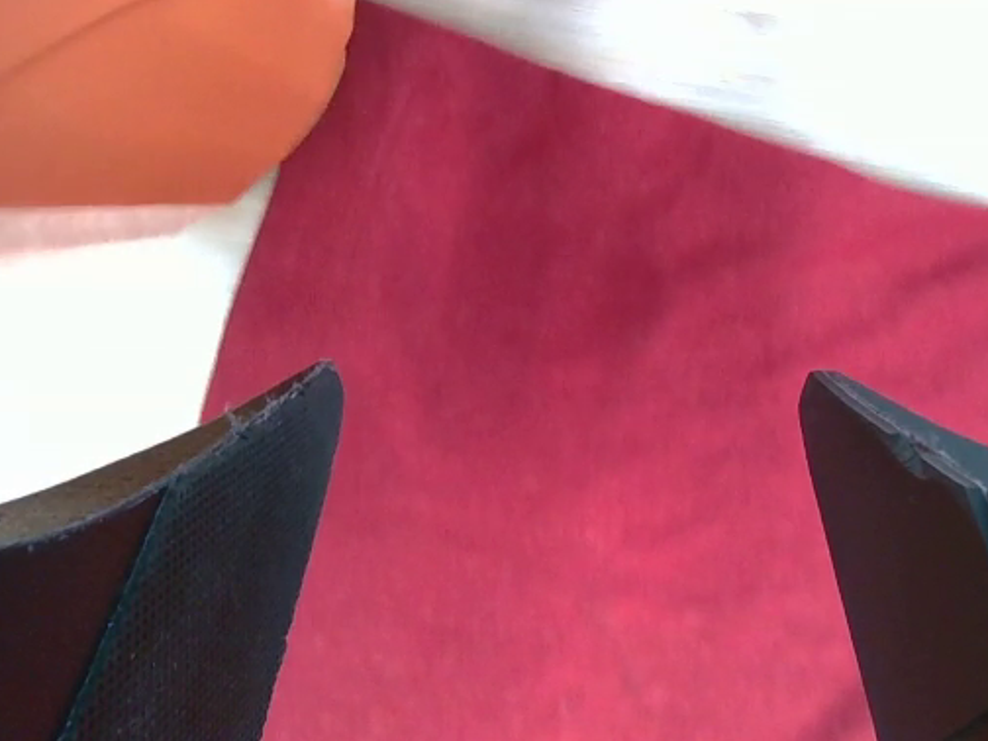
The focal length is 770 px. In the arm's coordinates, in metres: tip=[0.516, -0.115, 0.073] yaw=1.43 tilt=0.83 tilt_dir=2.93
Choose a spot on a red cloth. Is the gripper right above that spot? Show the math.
Red cloth: pixel (575, 291)
Going straight down, the gripper lands at: (565, 348)
Offset right in the image: about 0.003 m
Offset up in the image: about 0.016 m
Image right, in the arm's axes = (cos(yaw), sin(yaw)) = (cos(1.43), sin(1.43)) = (0.140, 0.990)
Image up, in the arm's axes = (-sin(yaw), cos(yaw)) = (-0.990, 0.140)
Move = offset right * image right + offset up * image up = 0.003 * (0.140, 0.990) + 0.016 * (-0.990, 0.140) = (-0.015, 0.005) m
Target = tip + move = (0.516, -0.115) + (-0.015, 0.005) = (0.501, -0.110) m
Distance to move = sqrt((-0.015)^2 + 0.005^2) = 0.016 m
Lined up (within 0.02 m)? 0.016 < 0.02, so yes
